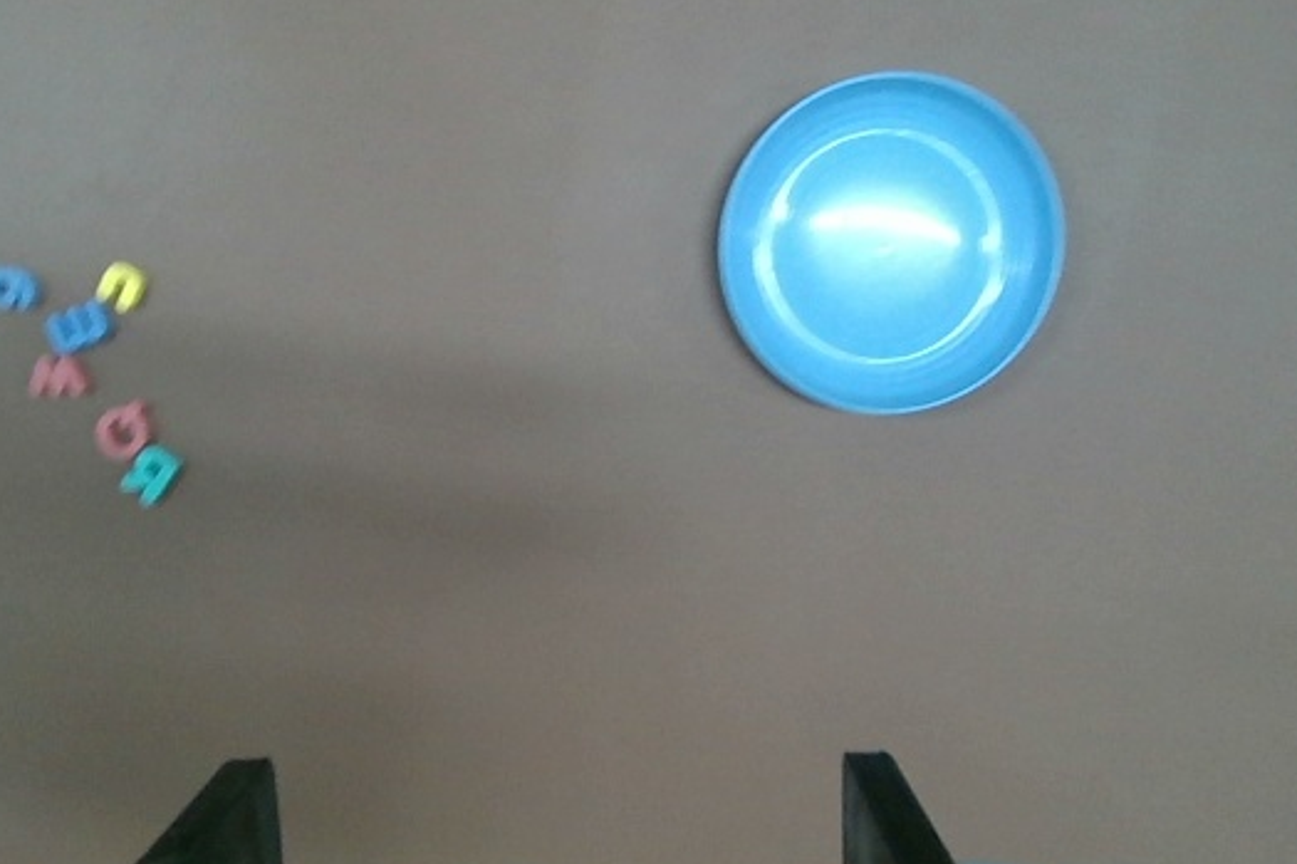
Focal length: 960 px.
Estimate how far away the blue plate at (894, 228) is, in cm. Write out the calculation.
Real size: about 20.0 cm
Edges: (721, 242), (1063, 242)
Size in pixels = 1063 - 721 = 342 px
Distance = focal length * real size / size in pixels = 960 * 20.0 / 342 = 56.1 cm
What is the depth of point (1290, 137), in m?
0.56
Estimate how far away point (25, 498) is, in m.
0.64
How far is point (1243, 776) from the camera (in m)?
0.62
